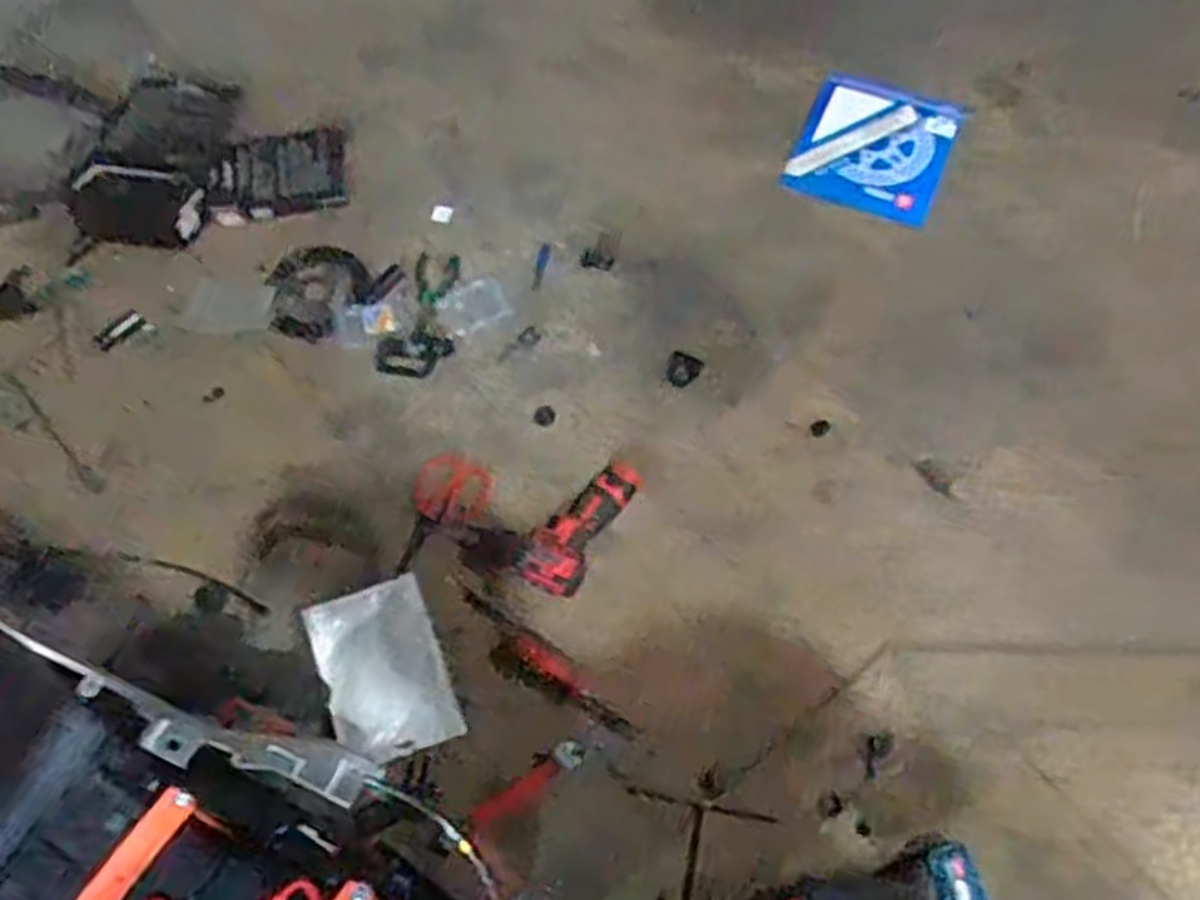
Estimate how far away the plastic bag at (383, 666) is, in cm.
128.1
